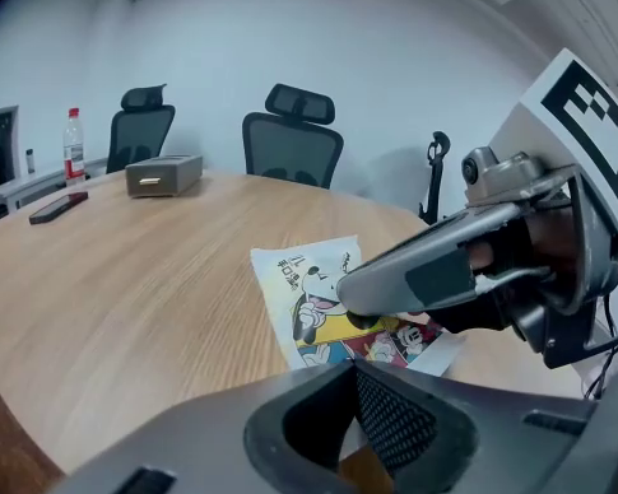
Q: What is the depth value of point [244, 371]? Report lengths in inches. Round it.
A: It's roughly 4 inches from the lens.
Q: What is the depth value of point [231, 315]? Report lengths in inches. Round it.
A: It's roughly 6 inches from the lens.
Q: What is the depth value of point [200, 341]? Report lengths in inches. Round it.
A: It's roughly 5 inches from the lens.
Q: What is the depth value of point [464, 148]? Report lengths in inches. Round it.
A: It's roughly 46 inches from the lens.
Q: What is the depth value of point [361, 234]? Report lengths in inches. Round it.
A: It's roughly 14 inches from the lens.
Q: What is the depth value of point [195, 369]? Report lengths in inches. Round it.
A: It's roughly 4 inches from the lens.
